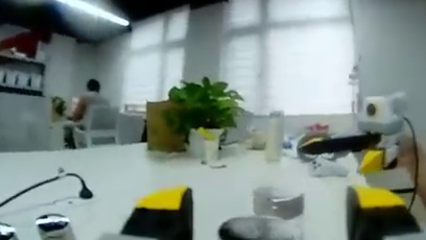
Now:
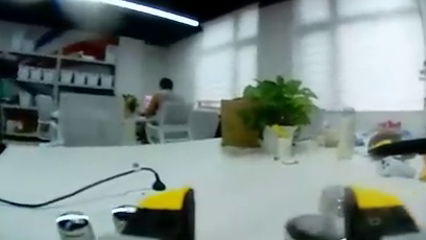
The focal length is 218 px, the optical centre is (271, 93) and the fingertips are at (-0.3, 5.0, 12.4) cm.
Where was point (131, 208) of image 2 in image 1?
[58, 218]
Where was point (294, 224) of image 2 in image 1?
[230, 229]
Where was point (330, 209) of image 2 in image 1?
[265, 210]
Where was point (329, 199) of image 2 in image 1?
[263, 200]
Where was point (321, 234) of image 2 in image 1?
[259, 237]
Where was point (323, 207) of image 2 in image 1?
[257, 208]
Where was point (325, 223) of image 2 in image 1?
[262, 226]
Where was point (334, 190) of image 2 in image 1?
[266, 191]
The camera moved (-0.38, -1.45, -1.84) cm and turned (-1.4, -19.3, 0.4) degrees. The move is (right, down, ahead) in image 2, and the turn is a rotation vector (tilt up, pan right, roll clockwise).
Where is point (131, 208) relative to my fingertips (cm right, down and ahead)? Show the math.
Match in image 1: (58, 218)
Lens distortion: too large to triangulate
Depth by eye ≈ 20.2 cm
Right of the camera ≈ -17.5 cm
Down from the camera ≈ 14.4 cm
From the fingertips = (right, down, depth) - fingertips = (-17.5, 14.4, 20.2) - (-0.3, 5.0, 12.4) = (-17.2, 9.4, 7.8) cm
If I closed now, would that point be between the fingertips? no
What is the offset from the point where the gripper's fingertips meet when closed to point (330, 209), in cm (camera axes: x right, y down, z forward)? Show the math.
Match in image 1: (265, 210)
Lens distortion: too large to triangulate
Depth by eye ≈ 20.8 cm
Right of the camera ≈ 6.5 cm
Down from the camera ≈ 12.7 cm
From the fingertips = (right, down, depth) - fingertips = (6.5, 12.7, 20.8) - (-0.3, 5.0, 12.4) = (6.8, 7.7, 8.4) cm
If I closed now, would that point be between the fingertips? no
